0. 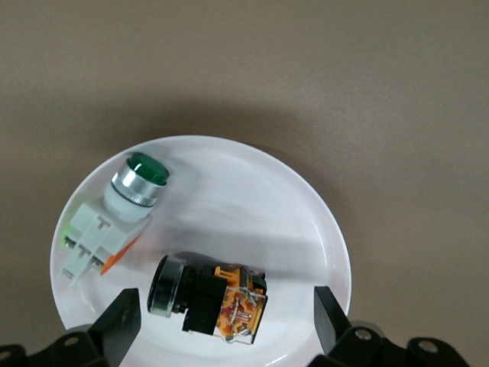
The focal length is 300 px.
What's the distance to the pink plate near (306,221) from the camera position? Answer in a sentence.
Seen from the camera, the pink plate near (306,221) lies at a depth of 7.2 inches.

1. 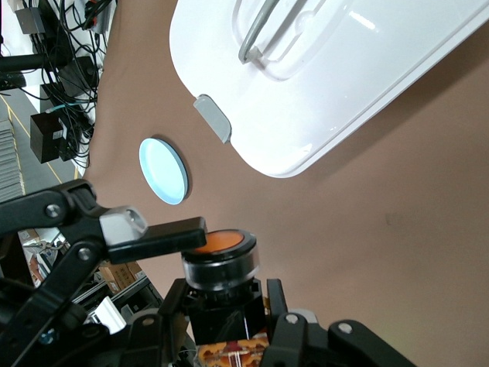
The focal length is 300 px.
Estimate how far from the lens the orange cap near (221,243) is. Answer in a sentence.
From the viewpoint of this photo, the orange cap near (221,243) is 5.5 inches away.

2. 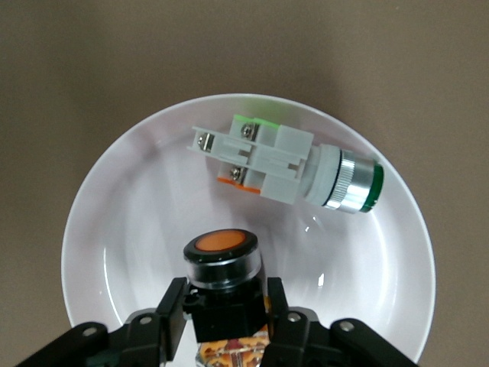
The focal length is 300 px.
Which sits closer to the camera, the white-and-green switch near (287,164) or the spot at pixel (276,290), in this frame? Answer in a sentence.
In the depth comparison of the white-and-green switch near (287,164) and the spot at pixel (276,290), the closer one is the white-and-green switch near (287,164).

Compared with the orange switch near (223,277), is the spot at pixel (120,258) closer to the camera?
No

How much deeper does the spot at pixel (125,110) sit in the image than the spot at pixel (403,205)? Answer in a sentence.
The depth of the spot at pixel (125,110) exceeds that of the spot at pixel (403,205) by 0.9 inches.

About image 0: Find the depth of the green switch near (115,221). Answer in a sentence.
Relative to the camera, the green switch near (115,221) sits at a depth of 6.2 inches.

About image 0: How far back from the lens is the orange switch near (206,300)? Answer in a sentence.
The z-distance from the camera to the orange switch near (206,300) is 6.6 inches.

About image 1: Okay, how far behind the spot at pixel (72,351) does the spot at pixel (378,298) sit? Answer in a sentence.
The difference in camera distance, the spot at pixel (378,298) minus the spot at pixel (72,351), is 16.3 inches.

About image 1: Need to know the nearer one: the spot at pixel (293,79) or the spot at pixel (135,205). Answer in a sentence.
Comparing the spot at pixel (293,79) and the spot at pixel (135,205), the smaller distance from the camera belongs to the spot at pixel (293,79).

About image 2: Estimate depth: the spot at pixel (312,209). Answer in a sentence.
From the lens, the spot at pixel (312,209) is about 6.1 inches away.

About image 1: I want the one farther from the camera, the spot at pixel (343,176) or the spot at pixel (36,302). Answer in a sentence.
Of the pair the spot at pixel (343,176) and the spot at pixel (36,302), the one farther out is the spot at pixel (343,176).

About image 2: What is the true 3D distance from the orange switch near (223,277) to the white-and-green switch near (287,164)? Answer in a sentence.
The distance separating the orange switch near (223,277) and the white-and-green switch near (287,164) is roughly 2.2 inches.

